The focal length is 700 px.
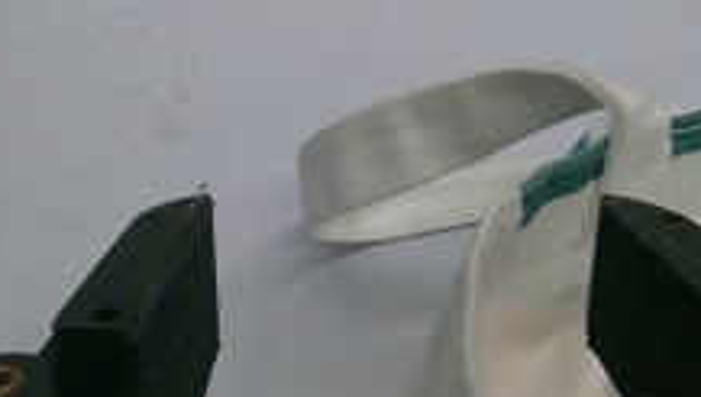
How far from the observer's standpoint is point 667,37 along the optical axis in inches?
13.28

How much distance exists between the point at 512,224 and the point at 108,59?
207 mm

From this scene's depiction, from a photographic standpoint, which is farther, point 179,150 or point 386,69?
point 386,69

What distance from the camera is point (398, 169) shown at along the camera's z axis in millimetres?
182

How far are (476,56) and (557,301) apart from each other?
6.37 inches

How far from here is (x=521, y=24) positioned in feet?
1.102

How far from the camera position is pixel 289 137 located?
26.5cm

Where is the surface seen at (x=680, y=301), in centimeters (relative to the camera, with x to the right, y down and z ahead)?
(3.8, 1.2, 8.2)

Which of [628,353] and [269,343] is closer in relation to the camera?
[628,353]

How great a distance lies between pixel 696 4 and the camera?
0.362 m

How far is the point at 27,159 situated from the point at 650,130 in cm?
20.1

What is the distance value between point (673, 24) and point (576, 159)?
0.754ft

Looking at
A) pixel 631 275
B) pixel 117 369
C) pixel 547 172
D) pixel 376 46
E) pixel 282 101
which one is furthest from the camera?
pixel 376 46

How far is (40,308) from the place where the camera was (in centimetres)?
20.2

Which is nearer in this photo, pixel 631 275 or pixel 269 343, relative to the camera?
pixel 631 275

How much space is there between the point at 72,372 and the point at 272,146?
193mm

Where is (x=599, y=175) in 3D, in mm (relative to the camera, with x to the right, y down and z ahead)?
(57, -5, 163)

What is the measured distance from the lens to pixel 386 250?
0.751ft

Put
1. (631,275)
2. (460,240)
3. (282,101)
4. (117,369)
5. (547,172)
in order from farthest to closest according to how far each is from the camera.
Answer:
(282,101) > (460,240) > (547,172) > (631,275) > (117,369)

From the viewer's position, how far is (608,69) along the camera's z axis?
12.38 inches

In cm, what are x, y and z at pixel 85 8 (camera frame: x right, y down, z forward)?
(-12.1, -8.7, 31.8)

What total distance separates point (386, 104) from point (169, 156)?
0.107 meters

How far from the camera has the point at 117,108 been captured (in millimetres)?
270
